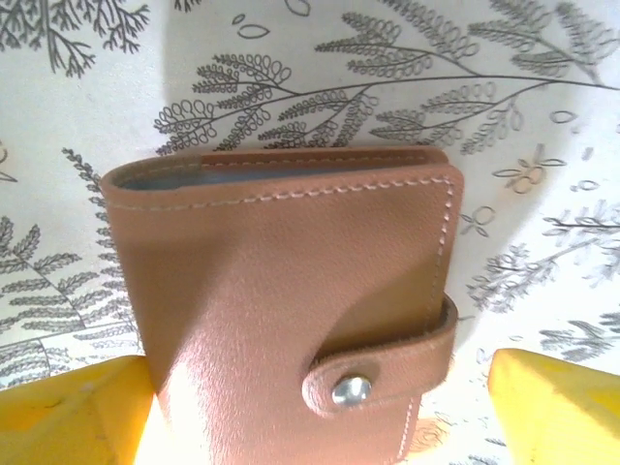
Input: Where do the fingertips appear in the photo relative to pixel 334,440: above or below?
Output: above
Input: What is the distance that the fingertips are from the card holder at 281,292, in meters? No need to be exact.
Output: 0.03
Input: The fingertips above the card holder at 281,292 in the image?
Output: no
